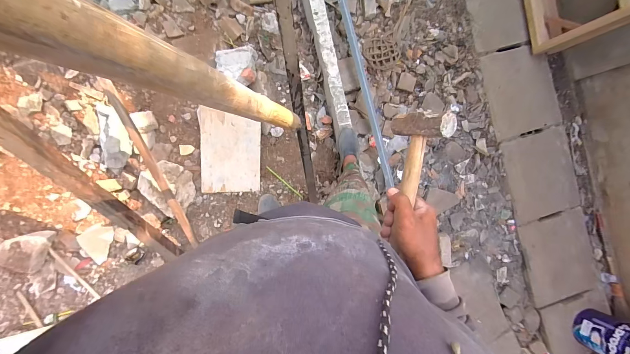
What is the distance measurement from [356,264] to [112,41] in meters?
0.296

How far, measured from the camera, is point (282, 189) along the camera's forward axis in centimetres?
143.9

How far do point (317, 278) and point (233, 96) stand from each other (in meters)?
0.305

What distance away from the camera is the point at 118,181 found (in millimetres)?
1348

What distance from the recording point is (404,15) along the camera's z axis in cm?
176.3

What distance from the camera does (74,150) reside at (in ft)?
4.232

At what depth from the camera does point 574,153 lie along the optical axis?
6.445 ft

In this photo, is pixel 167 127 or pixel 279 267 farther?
pixel 167 127

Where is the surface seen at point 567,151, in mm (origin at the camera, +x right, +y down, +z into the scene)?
(1782, -182, 1909)

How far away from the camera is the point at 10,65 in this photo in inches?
49.48

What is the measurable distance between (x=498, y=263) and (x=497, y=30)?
167.1cm

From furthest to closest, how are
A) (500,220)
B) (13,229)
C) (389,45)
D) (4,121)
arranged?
1. (500,220)
2. (389,45)
3. (13,229)
4. (4,121)

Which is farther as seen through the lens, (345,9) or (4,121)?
(345,9)

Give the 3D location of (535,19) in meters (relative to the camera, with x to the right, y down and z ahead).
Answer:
(1.494, -1.071, 1.835)

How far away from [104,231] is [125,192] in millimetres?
235

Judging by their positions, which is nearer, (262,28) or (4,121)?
(4,121)

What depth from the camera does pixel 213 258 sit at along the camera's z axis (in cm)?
26.0

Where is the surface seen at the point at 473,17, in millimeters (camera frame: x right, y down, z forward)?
(1106, -1108, 1881)

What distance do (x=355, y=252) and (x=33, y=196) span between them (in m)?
1.577

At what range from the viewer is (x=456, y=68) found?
1843mm

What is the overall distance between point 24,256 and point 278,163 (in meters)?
1.213

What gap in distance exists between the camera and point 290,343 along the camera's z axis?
182mm

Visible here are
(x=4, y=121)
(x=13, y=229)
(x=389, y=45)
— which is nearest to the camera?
(x=4, y=121)
